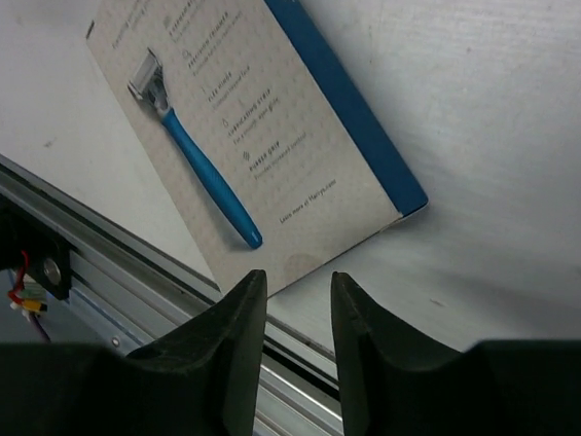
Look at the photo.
Determine whether the surface at 65,280 is positioned farther from the camera than the surface at 226,269. Answer in JSON. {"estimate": true}
Determine whether the surface at 171,134 is positioned farther from the camera than the surface at 53,110. Answer in JSON. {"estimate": false}
Determine whether the surface at 270,258 is positioned farther from the camera than the surface at 130,344. Answer in JSON. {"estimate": false}
distance from camera to the surface at 57,299? (in centimeters) Answer in JSON. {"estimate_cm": 43.6}
